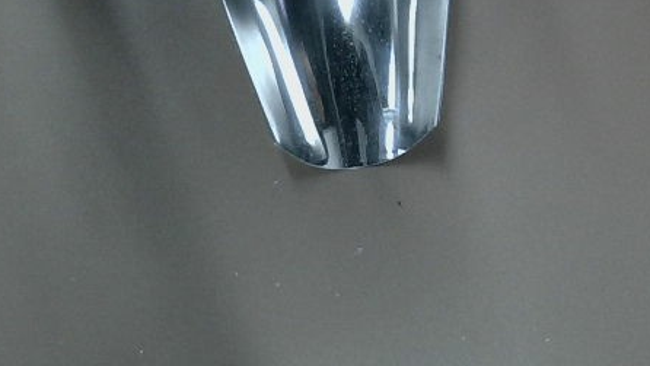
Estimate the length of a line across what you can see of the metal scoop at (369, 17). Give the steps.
Actual size ~ 8.8 cm
Edges: (228, 17), (448, 17)
Apparent size = 448 - 228 = 220 px
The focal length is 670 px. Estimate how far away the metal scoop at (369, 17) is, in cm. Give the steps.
Depth = focal length * actual size / apparent size = 670 * 8.8 / 220 = 26.8 cm
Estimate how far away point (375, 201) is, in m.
0.299
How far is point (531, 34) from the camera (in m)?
0.299
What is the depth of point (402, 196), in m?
0.299
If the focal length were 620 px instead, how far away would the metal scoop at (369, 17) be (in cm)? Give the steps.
Depth = focal length * actual size / apparent size = 620 * 8.8 / 220 = 24.8 cm
